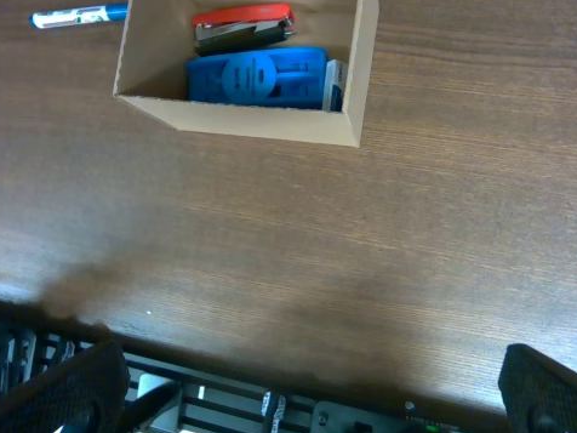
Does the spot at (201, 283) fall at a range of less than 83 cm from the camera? Yes
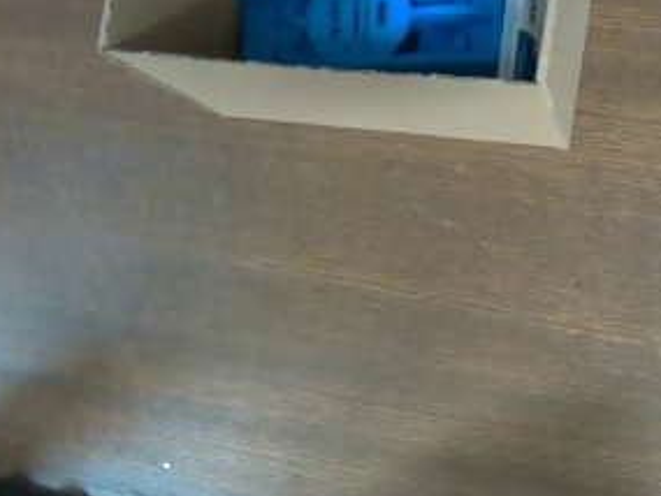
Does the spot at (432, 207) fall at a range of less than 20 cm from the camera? No
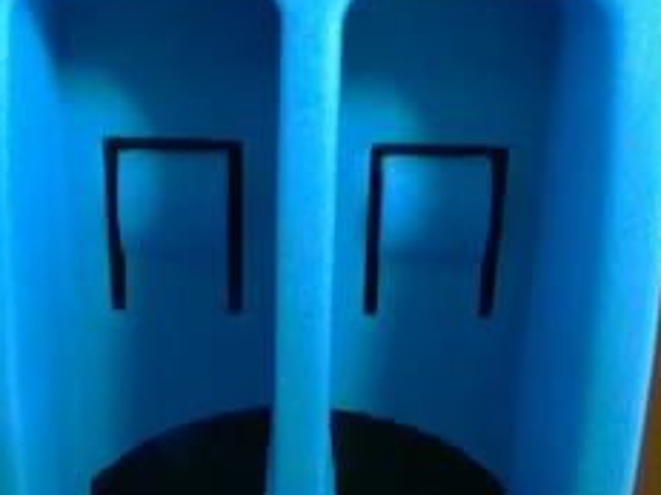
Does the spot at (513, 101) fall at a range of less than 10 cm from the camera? Yes
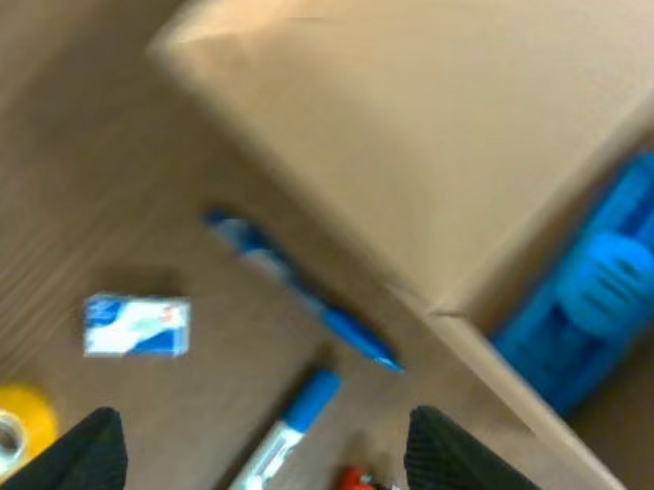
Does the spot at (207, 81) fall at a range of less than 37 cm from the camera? Yes
